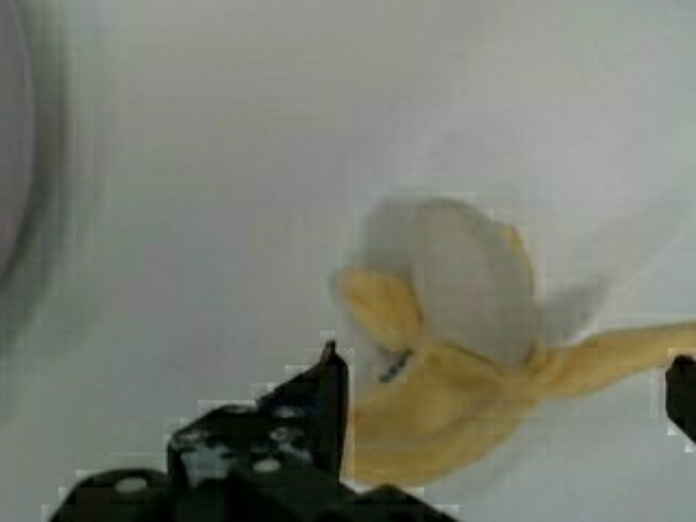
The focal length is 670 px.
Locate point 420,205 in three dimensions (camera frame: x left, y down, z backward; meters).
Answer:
(-0.024, -0.018, -0.220)

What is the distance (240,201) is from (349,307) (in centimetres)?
5.0

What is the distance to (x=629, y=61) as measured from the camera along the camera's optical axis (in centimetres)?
21.6

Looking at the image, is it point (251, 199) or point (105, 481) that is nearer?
point (105, 481)

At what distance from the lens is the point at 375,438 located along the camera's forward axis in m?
0.211

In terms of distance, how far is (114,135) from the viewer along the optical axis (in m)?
0.227

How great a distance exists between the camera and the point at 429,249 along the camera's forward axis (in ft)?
0.692

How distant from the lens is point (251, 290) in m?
0.223

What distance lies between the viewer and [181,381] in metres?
0.224

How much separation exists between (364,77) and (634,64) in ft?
0.289

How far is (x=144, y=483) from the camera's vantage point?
96 millimetres

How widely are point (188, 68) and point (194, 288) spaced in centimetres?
7.3

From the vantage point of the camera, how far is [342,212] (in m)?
0.222

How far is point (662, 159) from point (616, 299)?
0.048m

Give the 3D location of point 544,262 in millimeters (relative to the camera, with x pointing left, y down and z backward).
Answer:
(-65, 0, -218)

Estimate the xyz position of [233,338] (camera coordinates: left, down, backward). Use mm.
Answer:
(38, 25, -223)

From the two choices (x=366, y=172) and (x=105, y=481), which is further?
(x=366, y=172)

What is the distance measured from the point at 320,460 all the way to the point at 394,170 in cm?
12.7

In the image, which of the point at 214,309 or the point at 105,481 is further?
the point at 214,309

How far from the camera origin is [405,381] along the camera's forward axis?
0.212 m

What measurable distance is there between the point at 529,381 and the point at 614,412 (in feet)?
0.147
